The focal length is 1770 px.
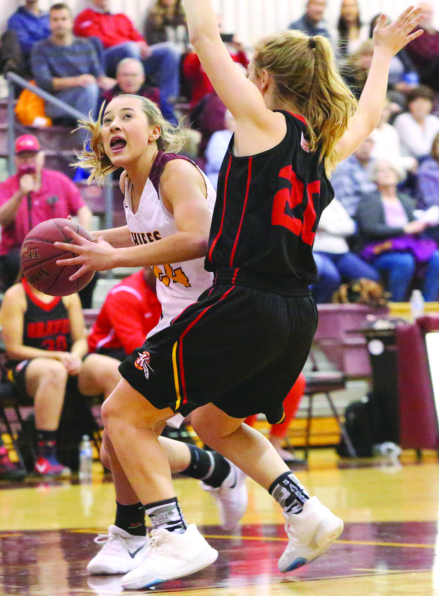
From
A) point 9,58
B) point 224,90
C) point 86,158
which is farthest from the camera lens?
point 9,58

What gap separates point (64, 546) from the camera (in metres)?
7.16

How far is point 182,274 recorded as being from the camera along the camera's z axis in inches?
250

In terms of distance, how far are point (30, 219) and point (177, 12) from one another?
21.5 feet

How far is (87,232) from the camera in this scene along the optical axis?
603cm

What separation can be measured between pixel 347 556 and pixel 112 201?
10.5 meters

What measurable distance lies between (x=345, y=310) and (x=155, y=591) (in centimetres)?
1147

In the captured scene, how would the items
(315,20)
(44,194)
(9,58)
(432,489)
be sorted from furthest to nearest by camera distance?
(315,20), (9,58), (44,194), (432,489)

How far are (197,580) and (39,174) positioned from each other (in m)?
9.43

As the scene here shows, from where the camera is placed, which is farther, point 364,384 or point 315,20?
point 315,20

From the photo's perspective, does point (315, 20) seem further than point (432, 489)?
Yes

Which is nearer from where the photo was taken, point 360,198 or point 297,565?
point 297,565

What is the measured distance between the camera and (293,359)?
5.57 meters

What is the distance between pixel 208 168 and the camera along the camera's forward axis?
1687 cm

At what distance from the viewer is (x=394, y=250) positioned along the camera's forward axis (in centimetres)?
1772

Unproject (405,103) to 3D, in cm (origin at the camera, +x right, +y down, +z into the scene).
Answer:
(225, -234, 2137)

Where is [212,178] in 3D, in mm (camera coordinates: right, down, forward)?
(-65, -1114, 16547)

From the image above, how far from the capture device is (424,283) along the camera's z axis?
18.2 meters

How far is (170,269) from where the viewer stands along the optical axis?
6328 mm

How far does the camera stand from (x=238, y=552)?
21.7 ft

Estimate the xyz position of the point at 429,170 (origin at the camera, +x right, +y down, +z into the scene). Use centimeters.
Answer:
(232, -140, 1956)

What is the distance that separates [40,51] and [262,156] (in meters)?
12.1

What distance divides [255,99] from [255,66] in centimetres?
45
